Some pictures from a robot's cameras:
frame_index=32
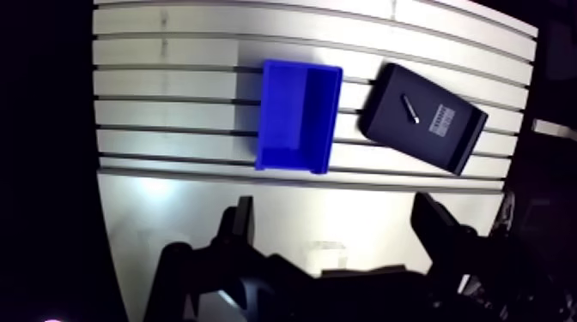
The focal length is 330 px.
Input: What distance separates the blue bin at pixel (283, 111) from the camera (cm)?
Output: 50.0
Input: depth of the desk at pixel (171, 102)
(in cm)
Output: 48.6
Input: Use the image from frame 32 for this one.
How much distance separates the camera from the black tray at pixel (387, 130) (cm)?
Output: 51.4
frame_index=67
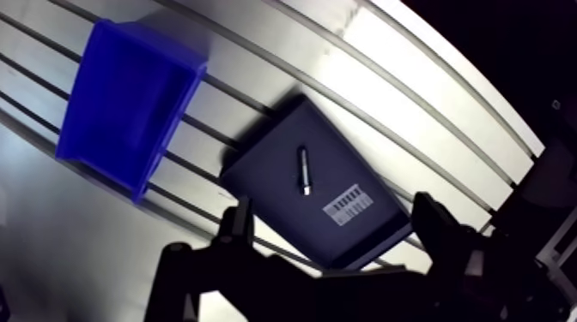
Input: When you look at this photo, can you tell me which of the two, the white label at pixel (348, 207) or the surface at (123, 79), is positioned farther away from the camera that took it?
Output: white label at pixel (348, 207)
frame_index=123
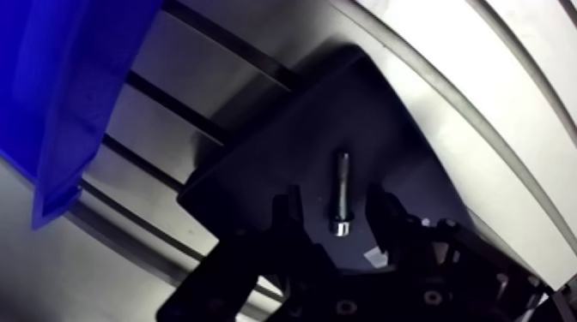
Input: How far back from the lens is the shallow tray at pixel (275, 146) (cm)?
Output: 17.0
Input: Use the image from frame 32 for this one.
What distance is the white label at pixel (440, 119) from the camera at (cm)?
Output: 51.2
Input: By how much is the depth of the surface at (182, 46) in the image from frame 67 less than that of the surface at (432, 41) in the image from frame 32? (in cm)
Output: 16.3
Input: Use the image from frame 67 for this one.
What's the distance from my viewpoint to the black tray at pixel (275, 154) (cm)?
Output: 35.1
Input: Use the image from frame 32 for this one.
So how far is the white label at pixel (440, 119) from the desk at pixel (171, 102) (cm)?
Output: 44.4
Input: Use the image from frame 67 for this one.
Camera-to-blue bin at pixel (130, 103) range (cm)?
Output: 33.1
